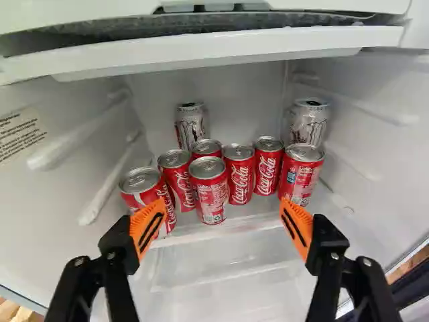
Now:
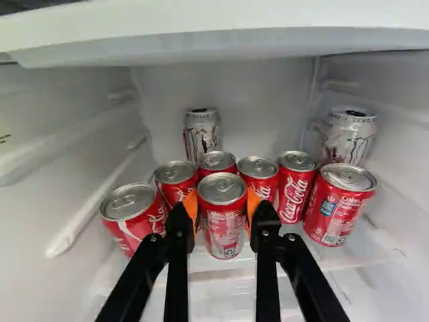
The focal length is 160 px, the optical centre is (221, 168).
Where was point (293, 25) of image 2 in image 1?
[246, 53]
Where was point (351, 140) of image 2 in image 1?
[310, 124]
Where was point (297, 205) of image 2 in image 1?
[269, 179]
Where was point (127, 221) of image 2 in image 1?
[140, 194]
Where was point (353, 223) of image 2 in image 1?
[311, 187]
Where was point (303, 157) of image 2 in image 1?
[273, 140]
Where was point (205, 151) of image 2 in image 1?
[195, 139]
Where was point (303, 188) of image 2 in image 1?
[273, 165]
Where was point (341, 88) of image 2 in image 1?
[306, 81]
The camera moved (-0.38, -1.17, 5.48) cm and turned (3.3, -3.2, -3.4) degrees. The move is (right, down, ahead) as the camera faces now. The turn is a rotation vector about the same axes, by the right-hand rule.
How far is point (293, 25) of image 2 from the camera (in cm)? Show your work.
In image 1: (246, 53)
Lens distortion: small
Corrected for the turn = (246, 53) rotated by (-3.3, 3.2, 3.4) degrees = (260, 67)
Parallax in y = 67 - 25 = 42 px
Pixels from centre = 67 - 168 = -101 px
Depth = (focal length × move down - pixels from centre × move ahead) / parallax = (160 × (-1.17) - (-101) × 5.48) / 42 = (-187.2 - (-553.48)) / 42 = 366.28 / 42 = 8.7 cm
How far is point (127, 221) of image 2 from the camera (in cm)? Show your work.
In image 1: (140, 194)
Lens distortion: small
Corrected for the turn = (140, 194) rotated by (-3.3, 3.2, 3.4) degrees = (149, 198)
Parallax in y = 198 - 221 = -23 px
Pixels from centre = 198 - 168 = 30 px
Depth = (focal length × move down - pixels from centre × move ahead) / parallax = (160 × (-1.17) - 30 × 5.48) / (-23) = (-187.2 - 164.4) / (-23) = -351.6 / (-23) = 15.3 cm
